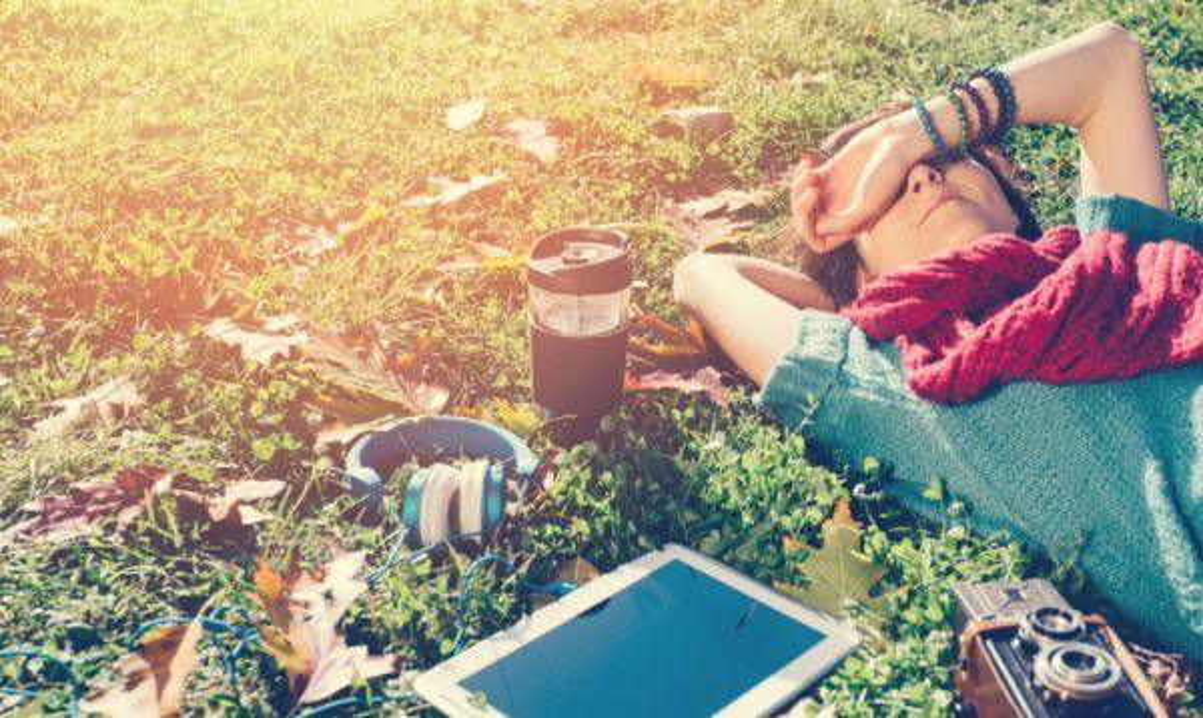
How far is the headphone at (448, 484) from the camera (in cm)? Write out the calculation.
Opposite edges: (344, 467), (537, 467)
Real size parallel to the image plane ≈ 38.3 cm
Apparent size = 537 − 344 = 193 px
Focal length ≈ 1160 px
Distance = focal length × real size / apparent size = 1160 × 38.3 / 193 = 230.2 cm
